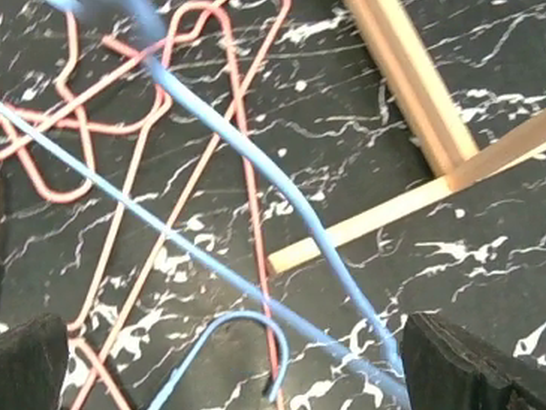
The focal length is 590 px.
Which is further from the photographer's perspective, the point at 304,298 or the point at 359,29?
the point at 359,29

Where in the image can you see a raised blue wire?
(265, 168)

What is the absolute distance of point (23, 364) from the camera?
0.116 meters

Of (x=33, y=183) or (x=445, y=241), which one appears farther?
(x=445, y=241)

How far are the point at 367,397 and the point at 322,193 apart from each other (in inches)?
5.20

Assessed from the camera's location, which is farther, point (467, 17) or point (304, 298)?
point (467, 17)

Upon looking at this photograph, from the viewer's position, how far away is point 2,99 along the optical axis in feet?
1.206

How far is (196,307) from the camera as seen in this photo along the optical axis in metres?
0.356

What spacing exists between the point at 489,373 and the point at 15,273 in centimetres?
31.1

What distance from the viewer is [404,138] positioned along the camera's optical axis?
404 millimetres

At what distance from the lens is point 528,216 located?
15.93 inches

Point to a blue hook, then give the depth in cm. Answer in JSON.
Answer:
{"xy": [231, 314], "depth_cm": 35.3}

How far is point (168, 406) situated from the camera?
33.9 centimetres

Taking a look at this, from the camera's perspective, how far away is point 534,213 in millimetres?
406

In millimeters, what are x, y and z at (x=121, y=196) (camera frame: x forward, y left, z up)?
(353, 90, 5)

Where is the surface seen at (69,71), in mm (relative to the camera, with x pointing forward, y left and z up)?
(377, 128, 84)

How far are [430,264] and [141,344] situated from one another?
191 mm

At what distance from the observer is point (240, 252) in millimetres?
368

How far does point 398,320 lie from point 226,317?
110 millimetres
